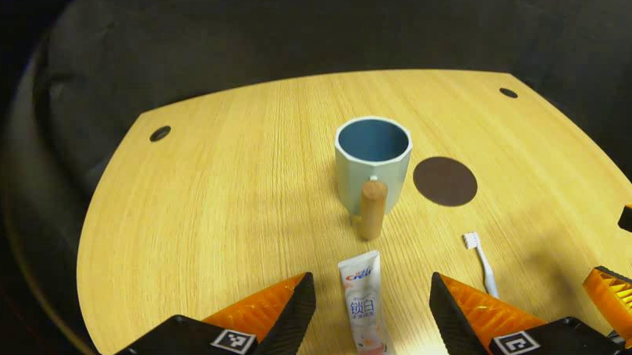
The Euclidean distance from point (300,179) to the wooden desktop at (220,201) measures 12.1 cm.
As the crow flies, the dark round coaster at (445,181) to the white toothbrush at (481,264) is 14.1 cm.
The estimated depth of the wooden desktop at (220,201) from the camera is 33.4 cm.
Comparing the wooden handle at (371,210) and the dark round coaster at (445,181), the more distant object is the dark round coaster.
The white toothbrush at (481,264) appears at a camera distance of 22.5 cm.
